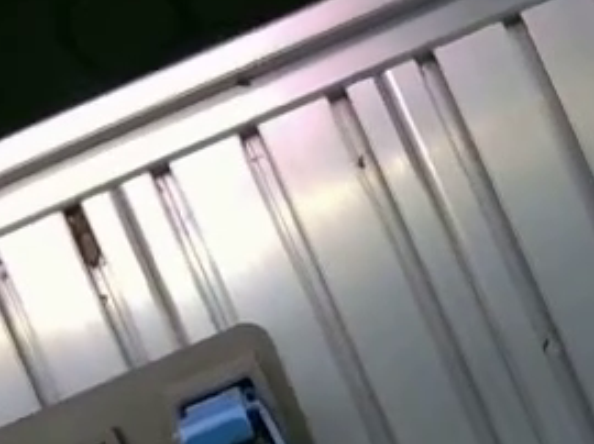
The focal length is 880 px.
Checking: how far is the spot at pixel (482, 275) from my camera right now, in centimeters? The depth is 36.9 cm.
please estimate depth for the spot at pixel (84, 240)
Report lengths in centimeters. Looks like 36.3 cm.
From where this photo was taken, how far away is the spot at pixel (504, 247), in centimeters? I'd say 37.4 cm.
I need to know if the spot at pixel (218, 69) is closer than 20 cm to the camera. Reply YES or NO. NO.
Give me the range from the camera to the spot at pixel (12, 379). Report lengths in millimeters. Roughly 346 mm.
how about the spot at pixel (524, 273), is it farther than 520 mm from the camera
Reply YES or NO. NO.
